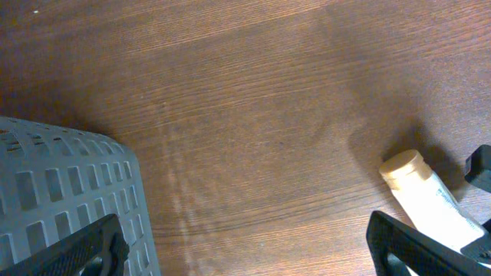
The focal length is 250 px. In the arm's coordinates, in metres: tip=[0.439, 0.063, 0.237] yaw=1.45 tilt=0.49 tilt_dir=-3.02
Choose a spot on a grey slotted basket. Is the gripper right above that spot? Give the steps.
Grey slotted basket: at (70, 179)
Where the gripper would land: (268, 167)
Gap right in the picture ≈ -0.165 m
Gap up in the picture ≈ -0.001 m
Picture right, in the arm's axes = (cos(yaw), sin(yaw)) = (cos(1.45), sin(1.45)) = (0.121, 0.993)
Picture up, in the arm's axes = (-sin(yaw), cos(yaw)) = (-0.993, 0.121)
Move = gap right * picture right + gap up * picture up = -0.165 * (0.121, 0.993) + (-0.001) * (-0.993, 0.121) = (-0.019, -0.164) m
New position = tip + move = (0.439, 0.063) + (-0.019, -0.164) = (0.420, -0.101) m
Length of the move = sqrt((-0.019)^2 + (-0.164)^2) = 0.165 m
Lined up (within 0.02 m)? 0.165 >= 0.02, so no
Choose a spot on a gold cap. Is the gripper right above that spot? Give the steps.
Gold cap: at (404, 169)
Where the gripper would land: (268, 167)
Gap right in the picture ≈ 0.160 m
Gap up in the picture ≈ 0.004 m
Picture right, in the arm's axes = (cos(yaw), sin(yaw)) = (cos(1.45), sin(1.45)) = (0.121, 0.993)
Picture up, in the arm's axes = (-sin(yaw), cos(yaw)) = (-0.993, 0.121)
Move = gap right * picture right + gap up * picture up = 0.160 * (0.121, 0.993) + 0.004 * (-0.993, 0.121) = (0.015, 0.159) m
New position = tip + move = (0.439, 0.063) + (0.015, 0.159) = (0.454, 0.222) m
Length of the move = sqrt(0.015^2 + 0.159^2) = 0.160 m
Lined up (within 0.02 m)? 0.160 >= 0.02, so no
